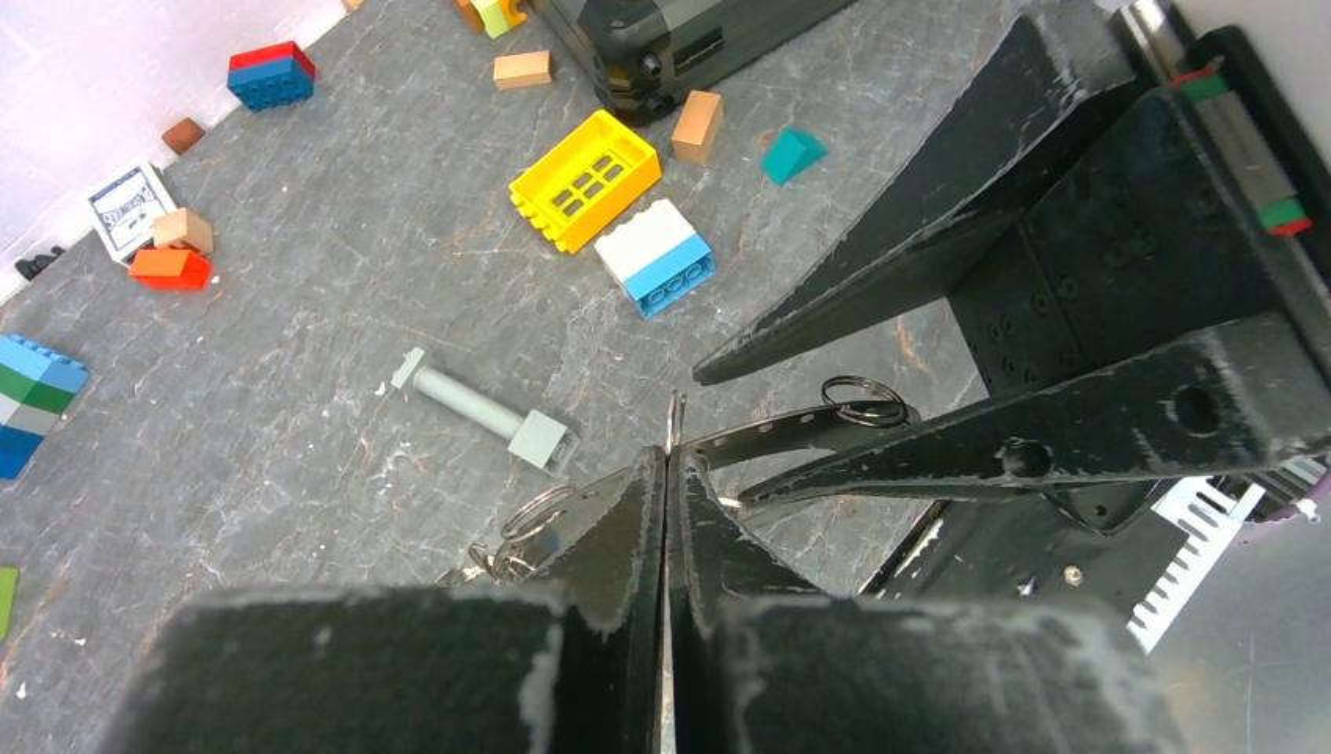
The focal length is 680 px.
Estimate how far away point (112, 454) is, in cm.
52.4
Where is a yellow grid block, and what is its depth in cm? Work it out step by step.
Pixel: (598, 172)
Opposite edges: (534, 226), (638, 137)
Apparent size = sqrt((638 - 534)^2 + (226 - 137)^2) = 137 px
Real size ≈ 10.3 cm
Depth = focal length * real size / apparent size = 680 * 10.3 / 137 = 51.1 cm
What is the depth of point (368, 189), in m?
0.581
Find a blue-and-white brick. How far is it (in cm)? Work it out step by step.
Pixel: (653, 250)
Opposite edges: (618, 282), (694, 231)
Apparent size = sqrt((694 - 618)^2 + (282 - 231)^2) = 92 px
Real size ≈ 6.4 cm
Depth = focal length * real size / apparent size = 680 * 6.4 / 92 = 47.3 cm
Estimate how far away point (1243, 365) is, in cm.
9.6
